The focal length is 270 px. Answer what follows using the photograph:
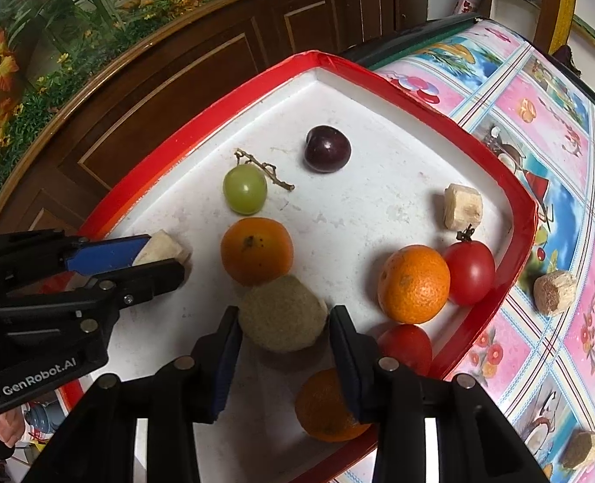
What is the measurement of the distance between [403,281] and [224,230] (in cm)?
10.2

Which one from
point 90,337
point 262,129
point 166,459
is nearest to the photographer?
point 166,459

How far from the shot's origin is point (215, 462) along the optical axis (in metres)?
0.102

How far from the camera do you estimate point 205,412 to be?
6.1 centimetres

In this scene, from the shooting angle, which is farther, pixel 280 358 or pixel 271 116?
pixel 271 116

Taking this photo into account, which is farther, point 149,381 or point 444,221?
point 444,221

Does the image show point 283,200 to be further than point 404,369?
Yes

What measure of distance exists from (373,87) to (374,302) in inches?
5.56

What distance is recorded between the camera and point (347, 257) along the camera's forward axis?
0.137 metres

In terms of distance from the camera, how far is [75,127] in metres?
0.478

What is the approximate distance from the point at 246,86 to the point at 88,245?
146mm

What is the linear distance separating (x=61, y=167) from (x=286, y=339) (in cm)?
81.5

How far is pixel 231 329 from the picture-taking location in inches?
3.83

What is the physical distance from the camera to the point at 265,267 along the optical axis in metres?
0.116

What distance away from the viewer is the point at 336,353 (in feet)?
0.312

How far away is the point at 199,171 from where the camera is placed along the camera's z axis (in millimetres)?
174

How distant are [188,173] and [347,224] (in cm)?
11.6

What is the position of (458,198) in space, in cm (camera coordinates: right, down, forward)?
(8.2, -2.2, 11.7)

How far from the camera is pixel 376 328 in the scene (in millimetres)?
121

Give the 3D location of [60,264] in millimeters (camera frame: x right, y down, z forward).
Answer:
(-135, 13, 107)

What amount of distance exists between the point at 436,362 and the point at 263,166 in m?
0.143

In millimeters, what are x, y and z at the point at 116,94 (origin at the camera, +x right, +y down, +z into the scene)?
(-487, -407, 519)

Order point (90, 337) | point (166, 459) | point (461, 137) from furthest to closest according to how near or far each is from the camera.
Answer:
point (461, 137), point (90, 337), point (166, 459)
